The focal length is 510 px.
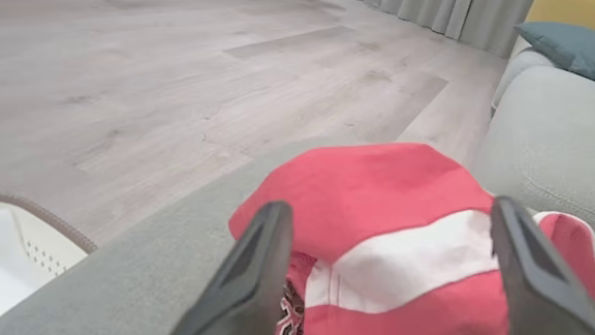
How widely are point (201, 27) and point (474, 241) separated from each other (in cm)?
200.6

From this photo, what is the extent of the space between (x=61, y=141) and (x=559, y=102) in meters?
1.046

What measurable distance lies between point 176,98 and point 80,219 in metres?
0.584

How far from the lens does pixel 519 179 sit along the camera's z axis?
69.5 centimetres

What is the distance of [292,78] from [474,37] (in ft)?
7.805

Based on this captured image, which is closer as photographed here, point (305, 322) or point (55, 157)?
point (305, 322)

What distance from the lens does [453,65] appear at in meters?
2.843

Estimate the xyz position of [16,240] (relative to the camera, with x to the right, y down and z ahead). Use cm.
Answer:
(-33.3, 8.8, 66.4)

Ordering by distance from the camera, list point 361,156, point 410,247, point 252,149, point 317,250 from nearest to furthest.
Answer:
point 410,247, point 317,250, point 361,156, point 252,149

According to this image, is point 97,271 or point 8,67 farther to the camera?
point 8,67

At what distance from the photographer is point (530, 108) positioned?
1.018 meters

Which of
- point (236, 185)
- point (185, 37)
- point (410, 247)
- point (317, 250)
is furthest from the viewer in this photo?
point (185, 37)

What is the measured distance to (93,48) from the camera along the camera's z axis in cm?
159.8

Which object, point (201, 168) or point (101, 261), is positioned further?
point (201, 168)

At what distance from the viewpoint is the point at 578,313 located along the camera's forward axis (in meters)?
0.066

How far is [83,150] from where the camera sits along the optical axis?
1089mm

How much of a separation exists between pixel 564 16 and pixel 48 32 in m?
2.444

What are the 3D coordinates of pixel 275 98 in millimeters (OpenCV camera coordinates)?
(-63, -214, 1605)

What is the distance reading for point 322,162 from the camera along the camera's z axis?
0.279 meters

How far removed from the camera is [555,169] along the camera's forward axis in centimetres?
69.9

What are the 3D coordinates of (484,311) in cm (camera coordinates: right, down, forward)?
(7.9, 6.2, 20.4)

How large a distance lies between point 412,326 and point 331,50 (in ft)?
7.248

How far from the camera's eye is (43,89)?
1.282 metres
